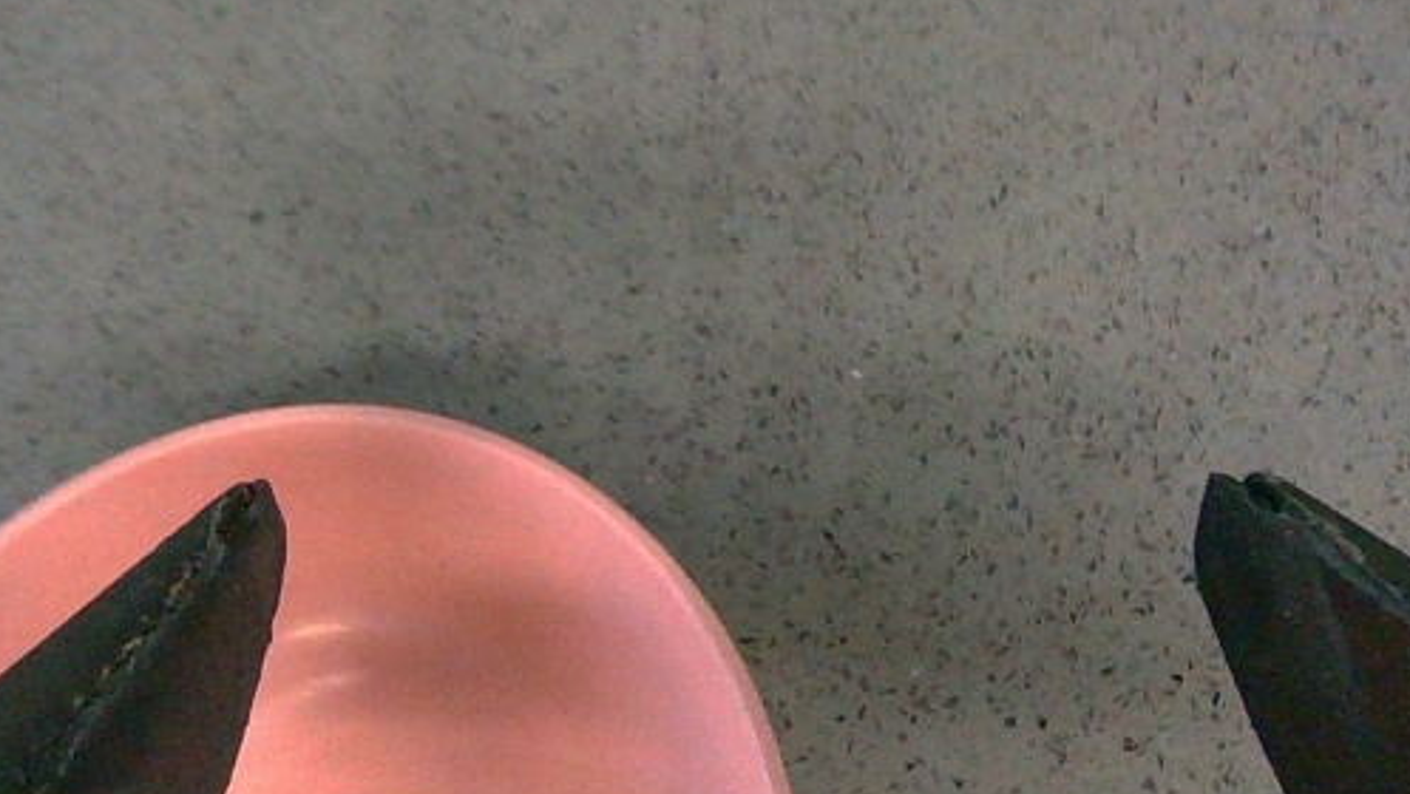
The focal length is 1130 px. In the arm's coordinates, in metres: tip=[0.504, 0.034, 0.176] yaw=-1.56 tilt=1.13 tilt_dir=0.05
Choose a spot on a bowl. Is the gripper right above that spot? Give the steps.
Bowl: at (509, 721)
Where the gripper would land: (700, 683)
Offset right in the picture ≈ -0.034 m
Offset up in the picture ≈ 0.006 m (measured parallel to the ground, though from here the point appears below the landing spot)
Picture right, in the arm's axes = (cos(yaw), sin(yaw)) = (cos(-1.56), sin(-1.56)) = (0.011, -1.000)
Picture up, in the arm's axes = (-sin(yaw), cos(yaw)) = (1.000, 0.011)
Move = offset right × picture right + offset up × picture up = -0.034 × (0.011, -1.000) + 0.006 × (1.000, 0.011) = (0.006, 0.034) m
New position = tip + move = (0.504, 0.034) + (0.006, 0.034) = (0.510, 0.068) m
Distance to move = √(0.006² + 0.034²) = 0.035 m
Lined up (within 0.02 m)? 0.035 ≥ 0.02, so no
